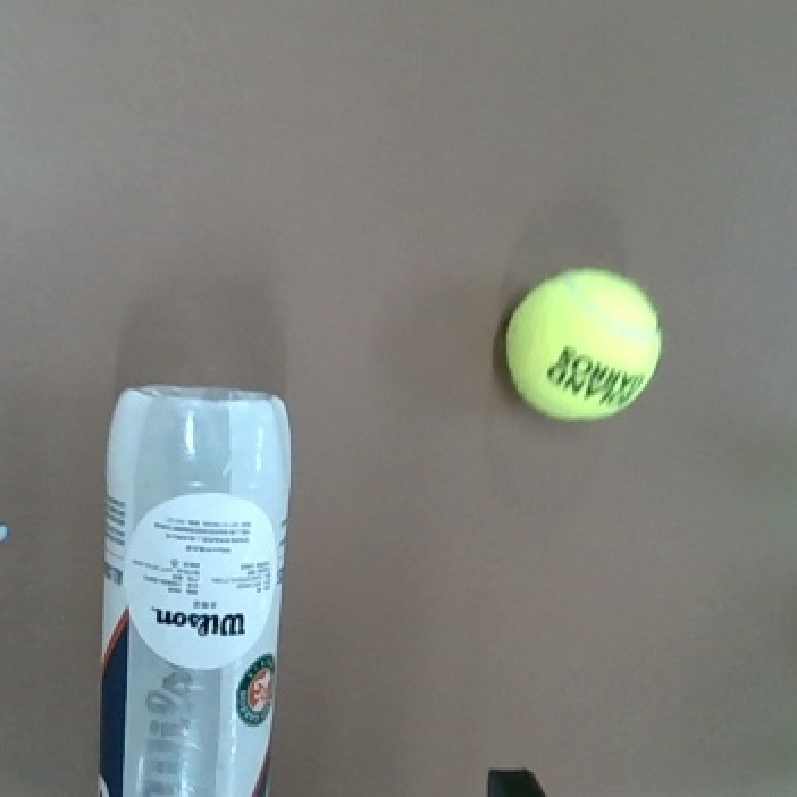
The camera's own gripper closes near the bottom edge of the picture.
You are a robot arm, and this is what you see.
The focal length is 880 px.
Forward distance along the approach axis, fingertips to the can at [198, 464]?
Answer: 6.9 inches
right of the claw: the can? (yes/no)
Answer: no
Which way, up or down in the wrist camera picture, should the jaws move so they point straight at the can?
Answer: up
